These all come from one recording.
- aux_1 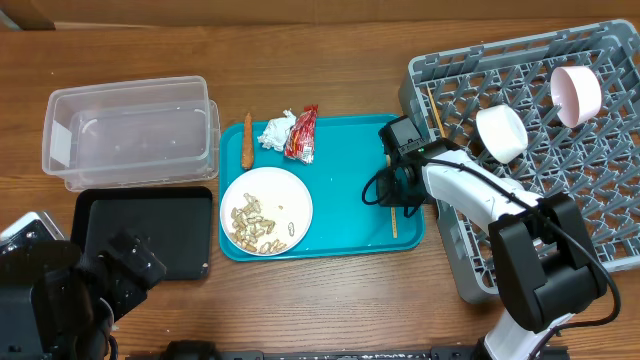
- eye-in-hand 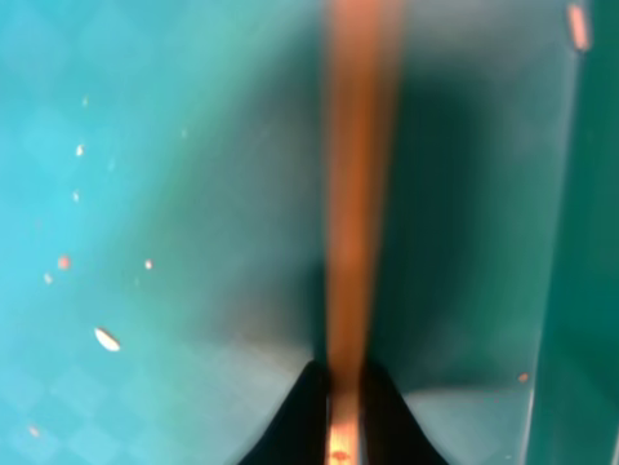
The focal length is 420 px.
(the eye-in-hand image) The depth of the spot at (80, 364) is 10.8 cm.
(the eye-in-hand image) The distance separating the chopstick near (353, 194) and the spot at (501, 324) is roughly 4.2 cm.
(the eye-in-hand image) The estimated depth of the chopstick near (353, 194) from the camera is 8.3 cm.
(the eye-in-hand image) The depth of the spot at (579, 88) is 6.9 cm.
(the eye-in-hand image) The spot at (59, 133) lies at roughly 9.0 cm from the camera.
